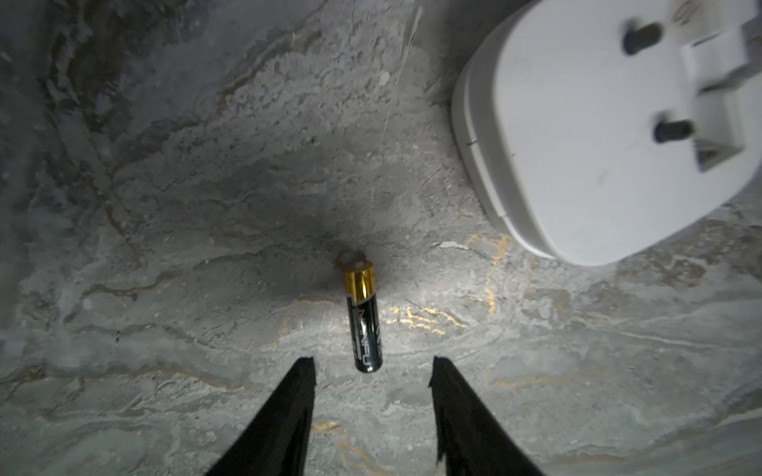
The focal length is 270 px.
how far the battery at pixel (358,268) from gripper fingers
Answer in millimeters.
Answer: 42 millimeters
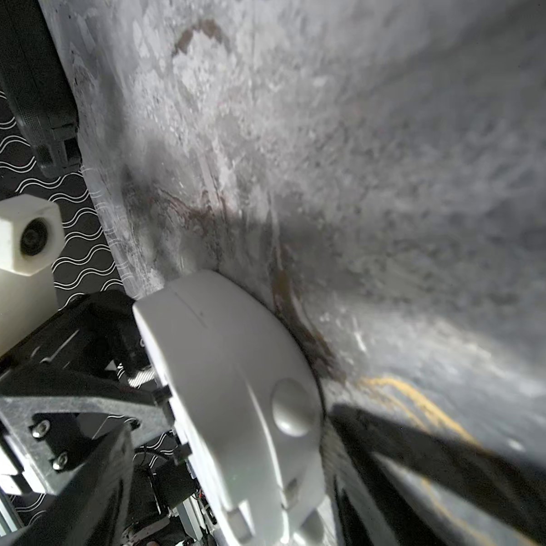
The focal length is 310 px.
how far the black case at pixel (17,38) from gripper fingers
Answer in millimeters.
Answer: 433 millimeters
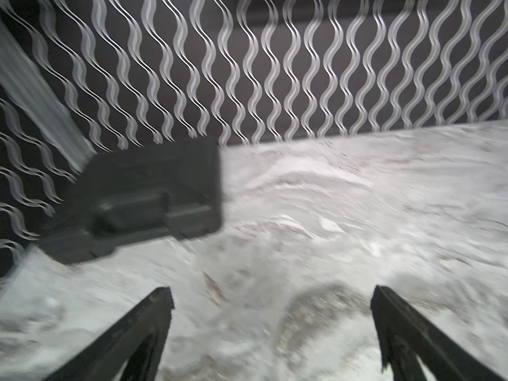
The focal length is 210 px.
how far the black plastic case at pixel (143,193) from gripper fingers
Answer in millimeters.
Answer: 308 millimeters
